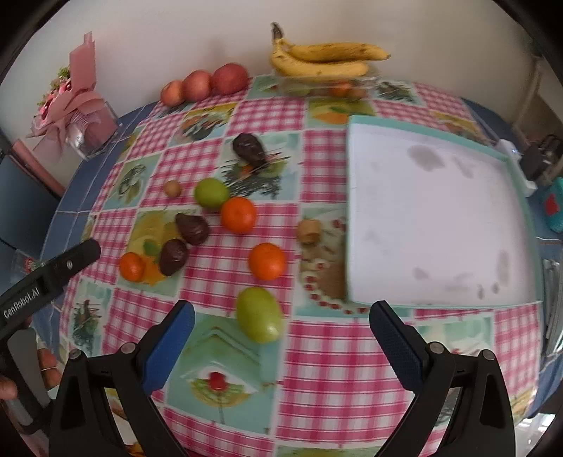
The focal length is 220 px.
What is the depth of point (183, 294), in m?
0.214
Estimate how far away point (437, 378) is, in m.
0.045
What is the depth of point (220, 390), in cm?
16.5
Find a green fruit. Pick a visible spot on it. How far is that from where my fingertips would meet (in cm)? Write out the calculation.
Where the fingertips would meet: at (282, 301), depth ≈ 12.9 cm
Green fruit: at (259, 313), depth ≈ 16.4 cm
Ahead = object depth − fingertip depth = 16.4 − 12.9 = 3.5 cm
Right of the fingertips ≈ -1.8 cm
Down from the fingertips ≈ 2.0 cm
Straight-line distance = √(ahead² + right² + down²) = √(3.5² + (-1.8)² + 2.0²) = 4.4 cm
